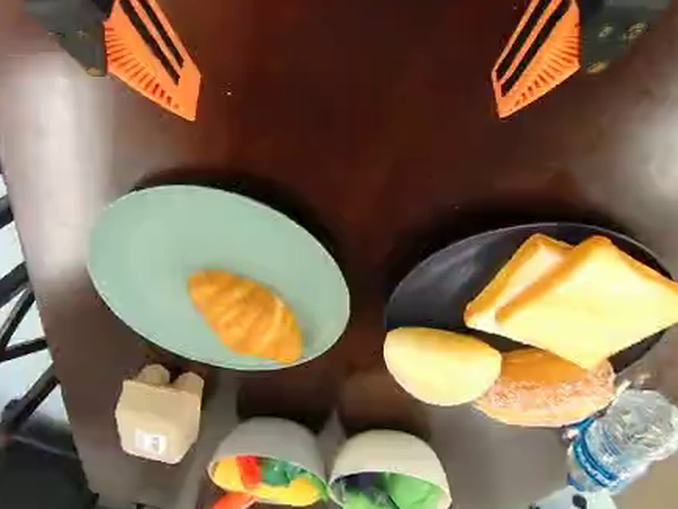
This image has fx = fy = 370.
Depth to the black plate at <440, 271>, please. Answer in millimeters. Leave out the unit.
343
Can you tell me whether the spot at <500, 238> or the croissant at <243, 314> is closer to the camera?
spot at <500, 238>
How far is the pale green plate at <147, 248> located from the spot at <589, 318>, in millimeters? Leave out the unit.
394
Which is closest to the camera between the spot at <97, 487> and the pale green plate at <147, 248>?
pale green plate at <147, 248>
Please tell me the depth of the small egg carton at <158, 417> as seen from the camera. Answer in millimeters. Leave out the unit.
485
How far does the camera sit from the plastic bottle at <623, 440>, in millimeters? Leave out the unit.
428
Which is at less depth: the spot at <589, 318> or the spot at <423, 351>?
spot at <589, 318>
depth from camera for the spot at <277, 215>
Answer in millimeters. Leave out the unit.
306
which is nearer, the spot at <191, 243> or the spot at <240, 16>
spot at <240, 16>
